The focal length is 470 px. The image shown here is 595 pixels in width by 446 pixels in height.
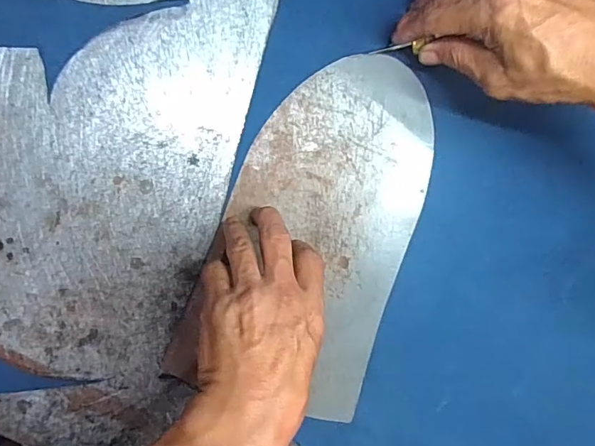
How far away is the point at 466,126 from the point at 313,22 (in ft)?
0.47

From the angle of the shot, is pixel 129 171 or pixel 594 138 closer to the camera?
pixel 129 171

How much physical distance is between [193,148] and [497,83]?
0.676 feet

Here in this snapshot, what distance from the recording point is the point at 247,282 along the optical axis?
0.29m

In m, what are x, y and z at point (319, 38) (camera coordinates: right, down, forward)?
(0.016, -0.137, 0.354)

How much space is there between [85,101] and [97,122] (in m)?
0.02

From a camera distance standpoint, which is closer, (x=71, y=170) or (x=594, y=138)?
(x=71, y=170)

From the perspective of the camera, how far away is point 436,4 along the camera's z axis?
1.007 ft

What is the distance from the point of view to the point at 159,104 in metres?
0.34

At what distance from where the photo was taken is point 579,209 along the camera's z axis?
404mm

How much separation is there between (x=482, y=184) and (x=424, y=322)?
121 millimetres

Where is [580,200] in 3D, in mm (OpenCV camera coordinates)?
(226, -18, 402)

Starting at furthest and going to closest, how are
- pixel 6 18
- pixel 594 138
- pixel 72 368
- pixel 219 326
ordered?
pixel 594 138 → pixel 72 368 → pixel 6 18 → pixel 219 326

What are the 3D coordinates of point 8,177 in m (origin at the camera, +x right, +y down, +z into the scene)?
(-0.204, -0.032, 0.318)

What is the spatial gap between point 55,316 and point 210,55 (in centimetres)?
22.3

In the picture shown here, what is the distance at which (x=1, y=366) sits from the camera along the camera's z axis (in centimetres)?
33.0

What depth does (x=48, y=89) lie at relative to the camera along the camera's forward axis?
318 mm

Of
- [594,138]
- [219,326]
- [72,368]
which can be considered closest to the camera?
[219,326]

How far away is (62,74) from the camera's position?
1.046ft

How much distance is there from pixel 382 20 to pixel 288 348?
24.9cm

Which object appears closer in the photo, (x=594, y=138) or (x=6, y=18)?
(x=6, y=18)

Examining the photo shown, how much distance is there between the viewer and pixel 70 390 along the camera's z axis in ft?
1.13

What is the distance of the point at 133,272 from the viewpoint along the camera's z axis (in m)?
0.35
